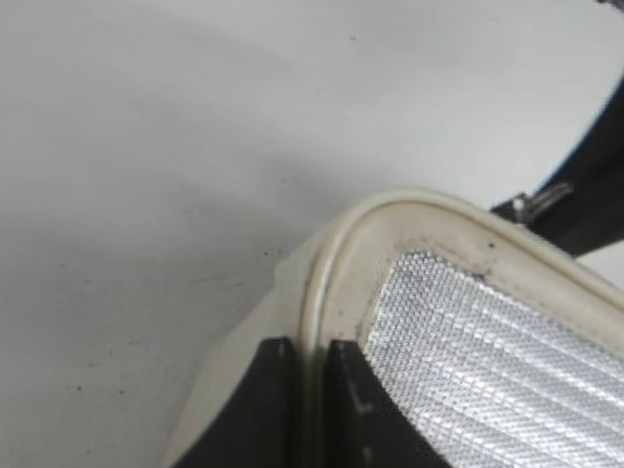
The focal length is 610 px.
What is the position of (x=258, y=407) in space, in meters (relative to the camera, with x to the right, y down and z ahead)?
(-0.008, 0.025, 0.091)

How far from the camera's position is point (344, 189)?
239 mm

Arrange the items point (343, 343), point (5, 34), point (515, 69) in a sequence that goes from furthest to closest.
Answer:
point (515, 69), point (5, 34), point (343, 343)

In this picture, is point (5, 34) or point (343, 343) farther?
point (5, 34)

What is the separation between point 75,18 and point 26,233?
0.08m

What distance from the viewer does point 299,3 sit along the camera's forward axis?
243 millimetres

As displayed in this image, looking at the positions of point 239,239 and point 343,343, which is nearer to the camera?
point 343,343

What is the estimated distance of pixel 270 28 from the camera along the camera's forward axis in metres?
0.24

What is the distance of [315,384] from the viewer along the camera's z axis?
107mm

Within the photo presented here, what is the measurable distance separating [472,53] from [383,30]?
0.04 m

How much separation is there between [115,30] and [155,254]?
8.3cm

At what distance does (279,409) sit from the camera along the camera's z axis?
9.1 centimetres

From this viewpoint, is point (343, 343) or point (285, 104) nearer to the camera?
point (343, 343)

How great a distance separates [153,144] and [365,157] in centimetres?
8.3

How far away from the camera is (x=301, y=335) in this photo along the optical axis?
0.11 m

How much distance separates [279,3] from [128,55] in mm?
63

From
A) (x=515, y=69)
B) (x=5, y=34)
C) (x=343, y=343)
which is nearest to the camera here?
(x=343, y=343)

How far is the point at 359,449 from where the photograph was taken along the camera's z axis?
0.08 meters

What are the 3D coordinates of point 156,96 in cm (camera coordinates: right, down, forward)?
(-5.7, -5.0, 22.2)

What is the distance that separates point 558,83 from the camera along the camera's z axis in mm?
279

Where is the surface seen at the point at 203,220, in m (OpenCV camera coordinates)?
(-0.039, -0.005, 0.220)

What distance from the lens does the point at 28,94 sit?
211mm

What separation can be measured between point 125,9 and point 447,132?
13.6cm
